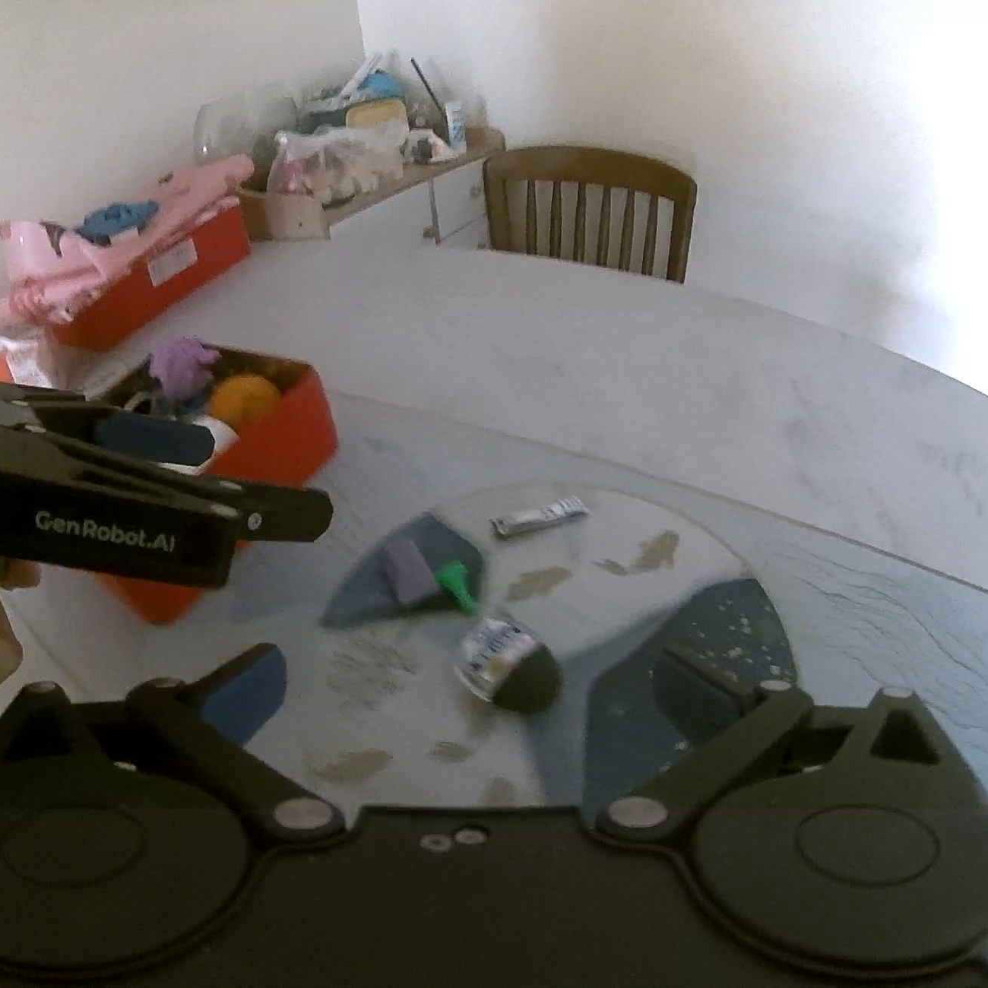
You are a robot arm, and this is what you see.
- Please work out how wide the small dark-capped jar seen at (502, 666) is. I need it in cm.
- approximately 5.0 cm
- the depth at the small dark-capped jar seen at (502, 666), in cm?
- approximately 24.6 cm
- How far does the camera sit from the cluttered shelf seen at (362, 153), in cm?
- approximately 77.2 cm
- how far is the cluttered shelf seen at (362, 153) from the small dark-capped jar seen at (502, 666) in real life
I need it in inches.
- approximately 34.2 in
